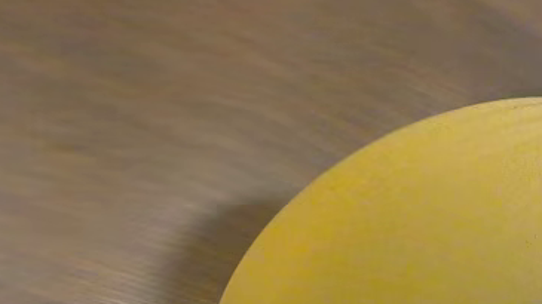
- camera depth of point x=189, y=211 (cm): 24.0
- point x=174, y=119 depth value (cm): 22.8
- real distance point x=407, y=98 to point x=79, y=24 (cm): 16.5
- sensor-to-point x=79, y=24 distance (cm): 20.8
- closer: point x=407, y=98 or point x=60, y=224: point x=60, y=224
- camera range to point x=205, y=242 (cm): 24.6
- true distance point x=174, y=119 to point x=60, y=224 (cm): 7.6
